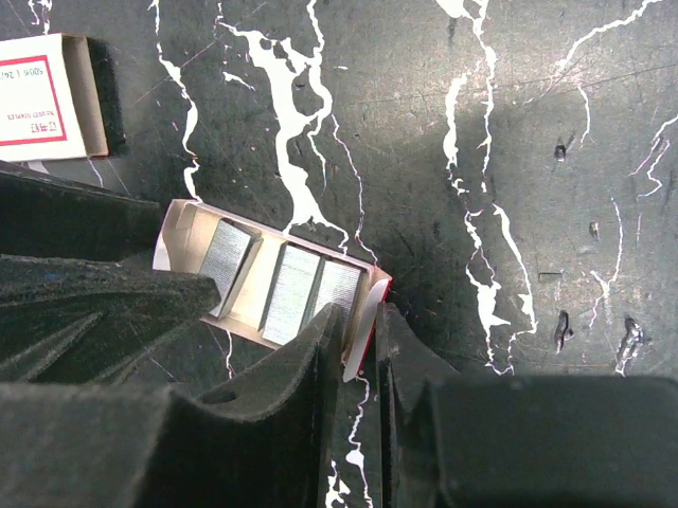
Question: What's the range from the camera to point column 281, row 313?
1: 7.6 cm 2: 15.9 cm 3: 1.8 cm 4: 3.7 cm
Answer: 2: 15.9 cm

Question: Which of the two, point column 244, row 291 or point column 576, row 332, is further from the camera?
1: point column 244, row 291 2: point column 576, row 332
Answer: 1: point column 244, row 291

Question: I'm trying to figure out if point column 415, row 84 or point column 1, row 356 is closer to the camera. Which?
1: point column 1, row 356 2: point column 415, row 84
Answer: 1: point column 1, row 356

Question: i need the depth for point column 224, row 309
1: 16.3 cm 2: 4.9 cm 3: 9.0 cm
Answer: 1: 16.3 cm

Question: Is point column 65, row 36 more distant from the camera than 30 cm?
1: Yes 2: No
Answer: 2: No

Question: How far apart, point to point, are point column 224, row 309 and point column 281, row 313?
1: 4.4 cm 2: 2.0 cm 3: 1.0 cm 4: 9.4 cm
Answer: 2: 2.0 cm

